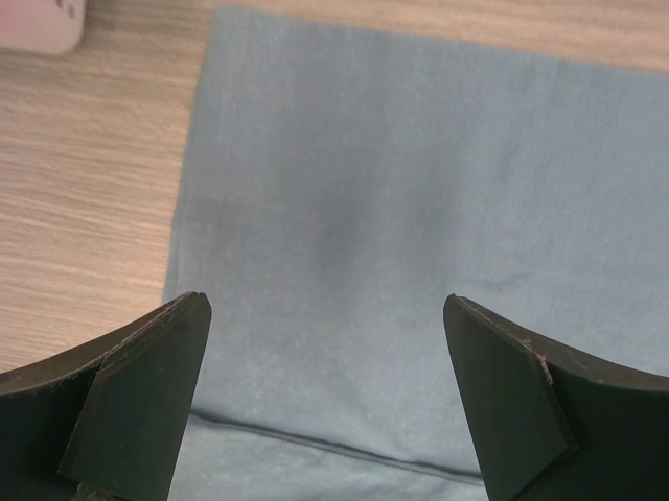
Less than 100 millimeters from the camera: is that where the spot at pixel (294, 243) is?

no

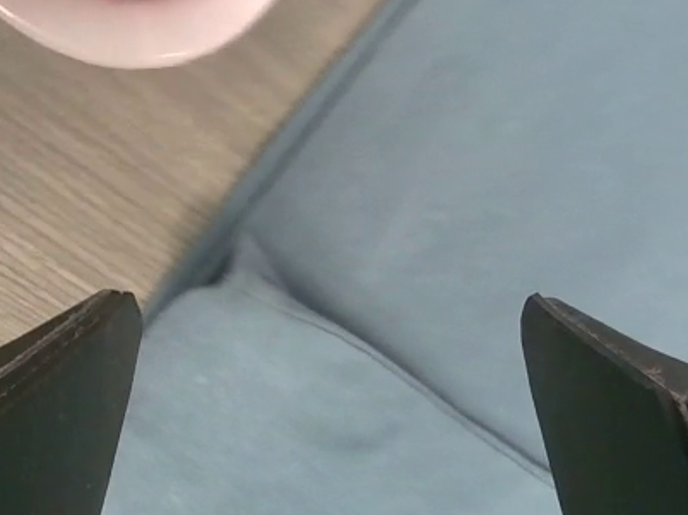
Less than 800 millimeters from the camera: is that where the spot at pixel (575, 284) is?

yes

